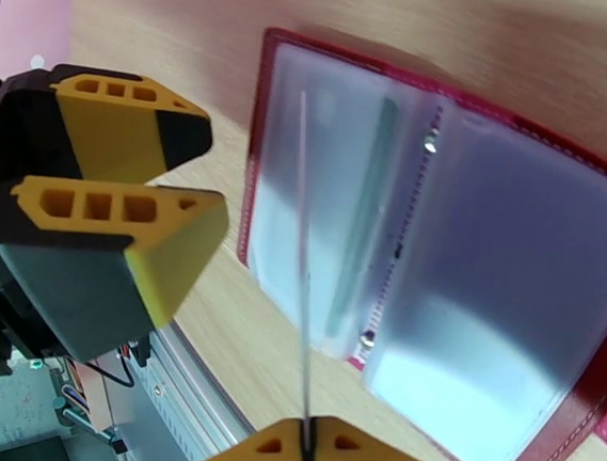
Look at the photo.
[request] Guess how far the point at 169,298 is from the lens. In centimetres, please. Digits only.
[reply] 12.3
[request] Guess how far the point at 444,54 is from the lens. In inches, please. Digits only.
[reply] 4.3
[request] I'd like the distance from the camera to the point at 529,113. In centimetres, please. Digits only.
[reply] 9.5
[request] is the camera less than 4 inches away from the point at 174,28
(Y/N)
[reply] N.
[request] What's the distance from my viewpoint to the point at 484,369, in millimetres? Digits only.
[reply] 110
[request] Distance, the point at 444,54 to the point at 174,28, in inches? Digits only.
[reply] 7.1
